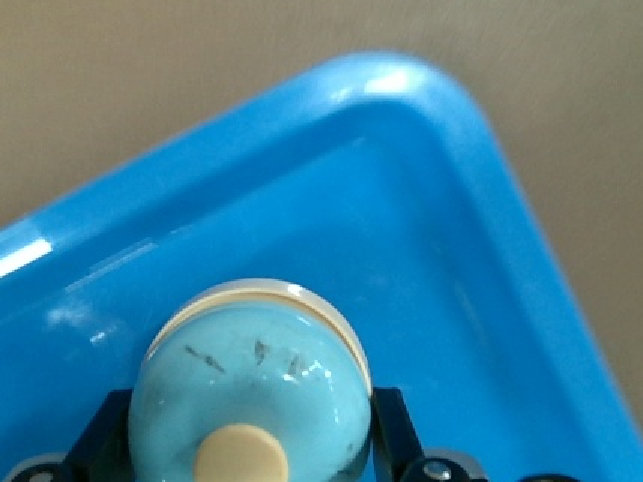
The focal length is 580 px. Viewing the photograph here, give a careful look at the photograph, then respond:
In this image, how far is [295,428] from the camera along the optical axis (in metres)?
0.126

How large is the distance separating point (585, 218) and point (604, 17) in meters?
0.070

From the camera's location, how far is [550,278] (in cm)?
17.6

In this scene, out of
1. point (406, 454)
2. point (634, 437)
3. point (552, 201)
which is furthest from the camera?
point (552, 201)

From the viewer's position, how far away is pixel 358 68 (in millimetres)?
164

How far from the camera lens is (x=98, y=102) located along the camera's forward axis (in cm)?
19.3

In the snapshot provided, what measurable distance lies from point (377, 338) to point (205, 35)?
0.120 m

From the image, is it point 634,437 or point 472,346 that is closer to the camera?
point 634,437

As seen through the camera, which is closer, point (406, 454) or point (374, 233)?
point (406, 454)

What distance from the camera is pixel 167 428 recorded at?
12.8cm

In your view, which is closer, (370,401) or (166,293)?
(370,401)

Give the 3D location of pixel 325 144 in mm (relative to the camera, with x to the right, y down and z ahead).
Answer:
(1, -31, 187)

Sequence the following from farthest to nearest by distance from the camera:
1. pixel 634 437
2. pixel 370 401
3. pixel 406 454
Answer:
1. pixel 634 437
2. pixel 370 401
3. pixel 406 454

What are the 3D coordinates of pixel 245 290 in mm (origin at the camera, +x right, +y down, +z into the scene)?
(-20, 13, 151)

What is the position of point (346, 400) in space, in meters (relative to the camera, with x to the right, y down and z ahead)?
(0.005, 0.035, 0.132)

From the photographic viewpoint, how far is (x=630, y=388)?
215mm

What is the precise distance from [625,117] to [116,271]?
18.3 centimetres

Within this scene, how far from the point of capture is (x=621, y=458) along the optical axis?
0.184 metres

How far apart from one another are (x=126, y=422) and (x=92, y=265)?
6.9 cm

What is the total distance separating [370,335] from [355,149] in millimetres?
64

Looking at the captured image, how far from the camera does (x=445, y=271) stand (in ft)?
0.664

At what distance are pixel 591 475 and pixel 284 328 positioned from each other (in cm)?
12.3

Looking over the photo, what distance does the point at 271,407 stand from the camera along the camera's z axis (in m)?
0.125
